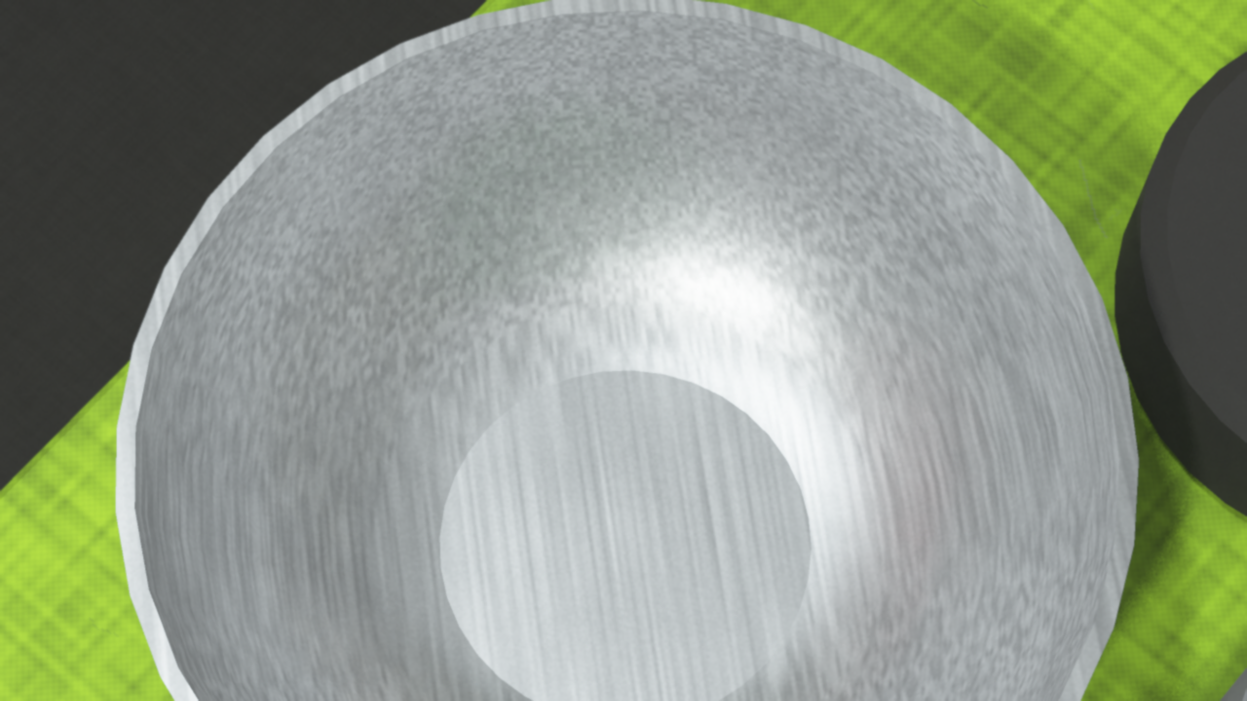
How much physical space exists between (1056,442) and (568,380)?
0.304 feet

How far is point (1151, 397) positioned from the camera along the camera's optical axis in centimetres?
49.2

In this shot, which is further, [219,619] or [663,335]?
[663,335]

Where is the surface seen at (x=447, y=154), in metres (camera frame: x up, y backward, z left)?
(0.035, -0.486, 0.031)

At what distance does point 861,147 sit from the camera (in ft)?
1.57

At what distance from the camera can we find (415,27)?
1384 mm

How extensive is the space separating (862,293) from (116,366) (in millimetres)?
872

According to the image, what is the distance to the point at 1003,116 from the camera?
1.723ft

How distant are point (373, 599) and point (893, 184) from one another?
0.12 m

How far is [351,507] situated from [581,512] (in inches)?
1.62

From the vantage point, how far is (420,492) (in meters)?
0.49

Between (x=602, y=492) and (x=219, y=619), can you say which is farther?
(x=602, y=492)

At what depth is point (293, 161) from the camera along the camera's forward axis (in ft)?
1.53

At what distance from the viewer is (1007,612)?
1.507 feet

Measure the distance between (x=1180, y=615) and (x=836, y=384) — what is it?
2.91 inches

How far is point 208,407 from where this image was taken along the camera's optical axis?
0.46m

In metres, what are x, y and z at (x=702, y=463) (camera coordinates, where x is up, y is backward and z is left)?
(-0.021, -0.494, -0.014)

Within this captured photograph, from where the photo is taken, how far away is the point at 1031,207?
45.6cm

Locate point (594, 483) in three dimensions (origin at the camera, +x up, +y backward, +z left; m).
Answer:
(-0.024, -0.493, 0.005)

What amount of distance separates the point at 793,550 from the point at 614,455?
0.04m
